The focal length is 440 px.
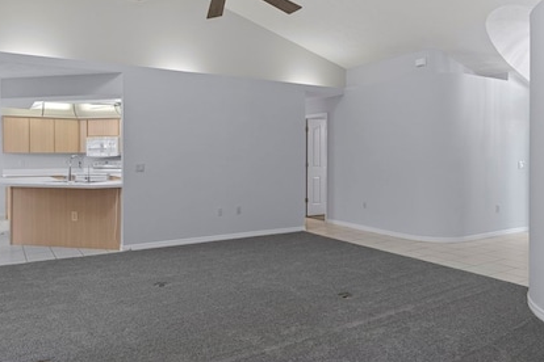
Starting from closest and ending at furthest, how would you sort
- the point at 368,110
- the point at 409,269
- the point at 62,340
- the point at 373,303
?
the point at 62,340
the point at 373,303
the point at 409,269
the point at 368,110

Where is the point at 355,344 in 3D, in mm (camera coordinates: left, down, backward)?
(-570, 1112, -3030)

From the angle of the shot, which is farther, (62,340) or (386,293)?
(386,293)

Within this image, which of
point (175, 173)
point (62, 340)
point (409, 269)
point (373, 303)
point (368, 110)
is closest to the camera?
point (62, 340)

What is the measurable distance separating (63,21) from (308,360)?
524 centimetres

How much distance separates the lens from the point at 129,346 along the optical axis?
2990mm

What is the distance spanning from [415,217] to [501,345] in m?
3.85

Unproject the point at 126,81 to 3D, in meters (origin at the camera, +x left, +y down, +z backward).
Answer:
(1.96, -1.35, -5.87)

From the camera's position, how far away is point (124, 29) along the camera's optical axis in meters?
6.07

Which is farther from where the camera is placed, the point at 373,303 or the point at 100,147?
the point at 100,147

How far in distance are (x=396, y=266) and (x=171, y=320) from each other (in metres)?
2.73

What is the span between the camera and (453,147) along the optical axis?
252 inches

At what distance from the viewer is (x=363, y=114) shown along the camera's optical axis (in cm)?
757

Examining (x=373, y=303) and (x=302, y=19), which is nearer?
(x=373, y=303)

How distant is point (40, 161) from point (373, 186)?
6965mm

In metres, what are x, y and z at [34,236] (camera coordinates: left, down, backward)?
(3.38, 0.79, -6.30)

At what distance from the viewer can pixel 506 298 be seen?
3962 mm

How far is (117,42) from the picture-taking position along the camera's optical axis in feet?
19.8

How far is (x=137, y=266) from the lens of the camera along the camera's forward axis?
510cm

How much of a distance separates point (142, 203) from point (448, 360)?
14.6 feet

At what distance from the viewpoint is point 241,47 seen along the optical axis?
7056 millimetres

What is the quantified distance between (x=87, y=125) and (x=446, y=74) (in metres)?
6.93

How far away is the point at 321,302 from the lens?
388cm
